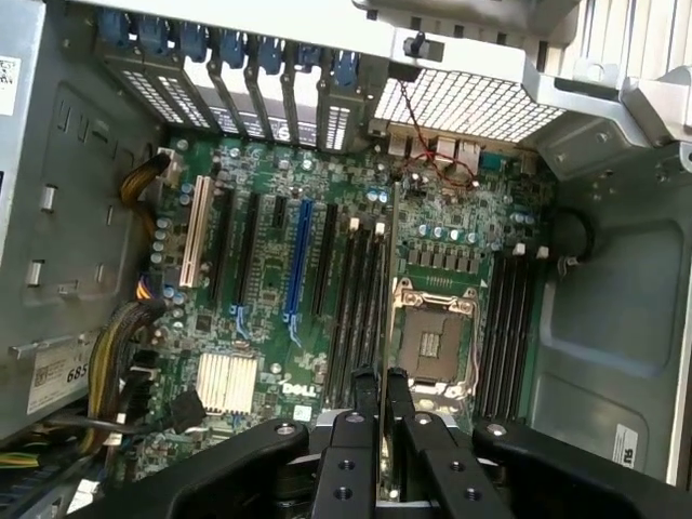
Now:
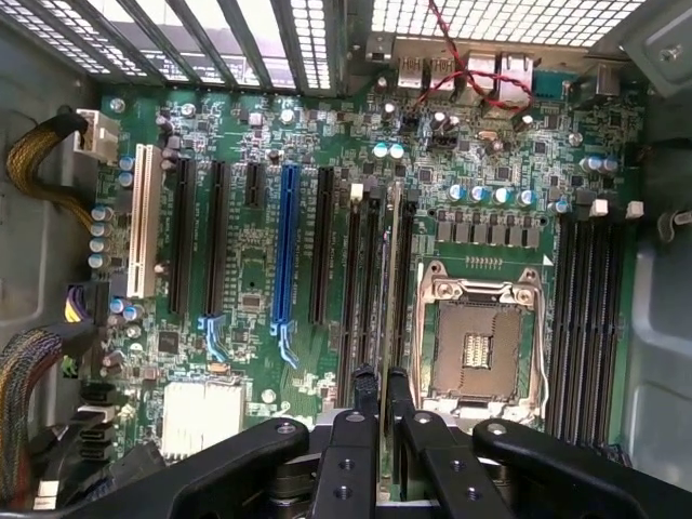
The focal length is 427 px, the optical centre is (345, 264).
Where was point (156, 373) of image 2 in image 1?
[192, 346]
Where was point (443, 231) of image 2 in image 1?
[412, 257]
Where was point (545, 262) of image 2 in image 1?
[482, 284]
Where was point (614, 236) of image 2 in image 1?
[530, 269]
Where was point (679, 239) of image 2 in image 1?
[570, 275]
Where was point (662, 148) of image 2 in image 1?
[563, 212]
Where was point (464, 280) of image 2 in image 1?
[424, 293]
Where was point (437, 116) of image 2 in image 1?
[413, 175]
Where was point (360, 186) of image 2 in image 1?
[357, 220]
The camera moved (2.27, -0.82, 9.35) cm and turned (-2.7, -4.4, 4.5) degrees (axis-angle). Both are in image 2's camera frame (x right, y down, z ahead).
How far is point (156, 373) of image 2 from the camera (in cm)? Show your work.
Same point in image 1: (192, 346)
Lens distortion: small
Corrected for the turn = (192, 346) rotated by (2.7, 4.4, -4.5) degrees = (235, 334)
Disparity in x = 235 - 156 = 79 px
Pixels from centre = 235 - 345 = -110 px
Depth = (focal length * move right - pixels from centre * move ahead) / disparity = (427 * 2.27 - (-110) * 9.35) / 79 = (969.29 - (-1028.5)) / 79 = 1997.79 / 79 = 25.3 cm
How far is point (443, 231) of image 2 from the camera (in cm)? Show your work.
Same point in image 1: (412, 257)
Lens distortion: small
Corrected for the turn = (412, 257) rotated by (2.7, 4.4, -4.5) degrees = (445, 230)
Disparity in x = 445 - 443 = 2 px, too small to triangulate
Estimated depth: about 24.6 cm
